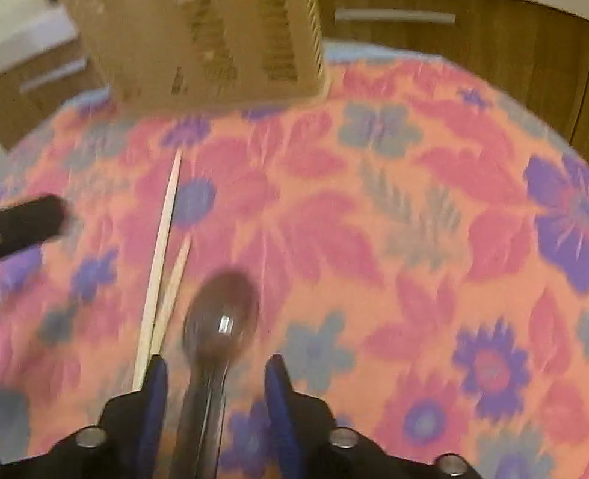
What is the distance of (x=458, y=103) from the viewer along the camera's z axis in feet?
0.84

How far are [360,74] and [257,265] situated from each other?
204 millimetres

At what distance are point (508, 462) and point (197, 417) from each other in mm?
132

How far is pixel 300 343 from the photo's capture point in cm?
15.4

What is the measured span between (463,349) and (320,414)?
87 millimetres

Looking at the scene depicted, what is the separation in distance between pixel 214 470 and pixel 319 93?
0.25 m

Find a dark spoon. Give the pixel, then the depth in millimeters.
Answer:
(220,315), 152 millimeters

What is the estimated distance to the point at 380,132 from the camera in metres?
0.24

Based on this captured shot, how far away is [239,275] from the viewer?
173mm

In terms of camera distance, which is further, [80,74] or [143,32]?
[80,74]

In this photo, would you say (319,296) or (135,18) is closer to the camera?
(319,296)

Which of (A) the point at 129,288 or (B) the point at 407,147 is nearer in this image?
(A) the point at 129,288

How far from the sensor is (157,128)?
0.27m

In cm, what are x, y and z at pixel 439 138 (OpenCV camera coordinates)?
(10.0, -6.9, 23.0)

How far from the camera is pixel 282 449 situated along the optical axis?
0.09 m

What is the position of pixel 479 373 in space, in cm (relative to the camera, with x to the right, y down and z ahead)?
(8.2, 5.3, 13.6)

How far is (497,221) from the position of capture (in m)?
0.18

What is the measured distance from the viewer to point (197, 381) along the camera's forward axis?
143 millimetres
